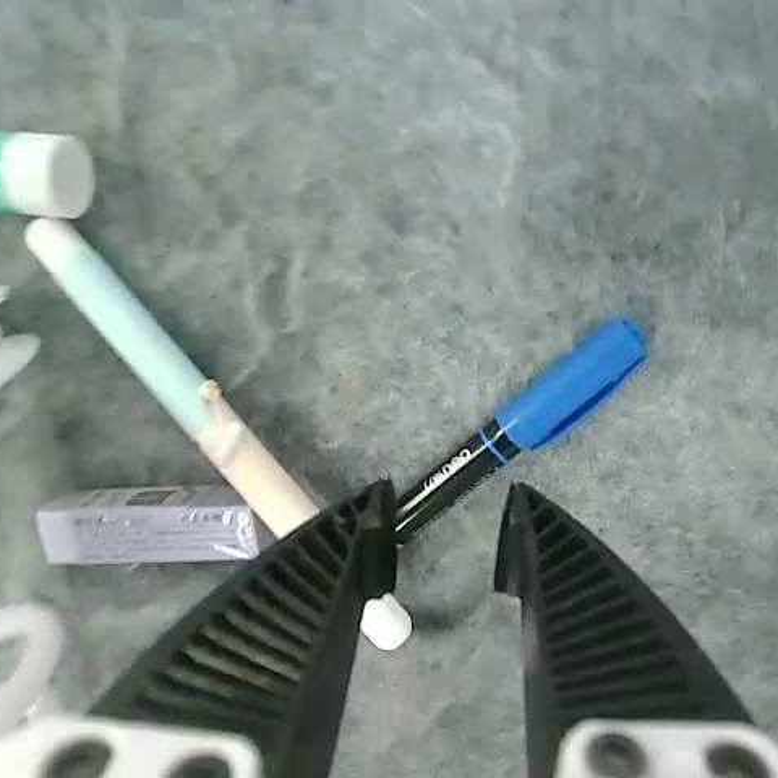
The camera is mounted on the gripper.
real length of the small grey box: 0.061 m
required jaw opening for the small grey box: 0.021 m
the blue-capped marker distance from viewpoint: 0.180 m
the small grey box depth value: 0.192 m
